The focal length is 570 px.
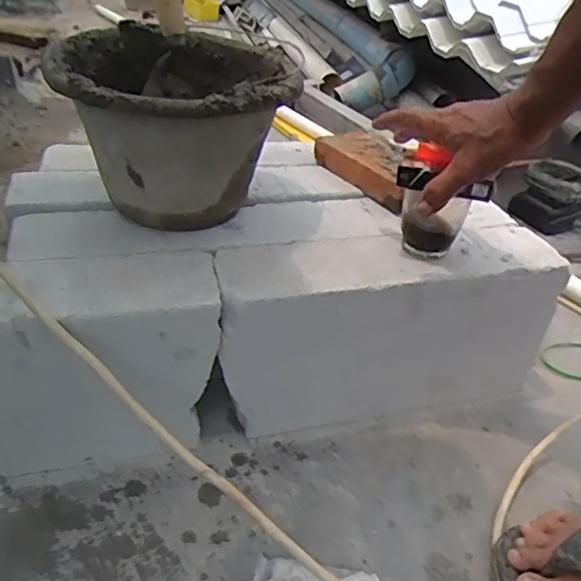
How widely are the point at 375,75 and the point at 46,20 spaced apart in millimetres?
1387

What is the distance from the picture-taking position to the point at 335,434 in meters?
0.667

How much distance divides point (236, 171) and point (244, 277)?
0.119 m

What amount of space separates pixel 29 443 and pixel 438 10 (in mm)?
1000

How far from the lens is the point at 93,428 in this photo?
0.574 meters

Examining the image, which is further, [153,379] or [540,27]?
[540,27]

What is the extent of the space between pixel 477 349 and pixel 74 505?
47.4 centimetres

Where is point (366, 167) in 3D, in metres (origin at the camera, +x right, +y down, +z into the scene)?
(0.096, -0.155, 0.722)

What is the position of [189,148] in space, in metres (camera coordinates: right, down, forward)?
(-0.099, -0.139, 0.559)

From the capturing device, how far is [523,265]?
2.071 feet

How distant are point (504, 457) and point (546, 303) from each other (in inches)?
7.31

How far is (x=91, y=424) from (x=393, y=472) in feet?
1.071

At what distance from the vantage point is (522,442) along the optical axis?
0.682 m

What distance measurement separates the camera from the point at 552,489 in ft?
2.059

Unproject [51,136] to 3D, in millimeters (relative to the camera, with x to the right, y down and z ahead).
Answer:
(-565, -364, 1351)

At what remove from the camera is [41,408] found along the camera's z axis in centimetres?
53.9

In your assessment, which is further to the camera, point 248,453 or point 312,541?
point 248,453

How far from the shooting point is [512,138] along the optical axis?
19.25 inches

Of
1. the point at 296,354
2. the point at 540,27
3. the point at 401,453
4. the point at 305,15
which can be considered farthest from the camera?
the point at 305,15

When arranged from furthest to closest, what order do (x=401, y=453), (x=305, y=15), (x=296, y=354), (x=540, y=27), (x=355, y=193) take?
(x=305, y=15) → (x=540, y=27) → (x=355, y=193) → (x=401, y=453) → (x=296, y=354)

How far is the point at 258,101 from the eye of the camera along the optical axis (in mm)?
522

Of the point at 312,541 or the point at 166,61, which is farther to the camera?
the point at 166,61

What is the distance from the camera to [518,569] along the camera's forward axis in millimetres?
524
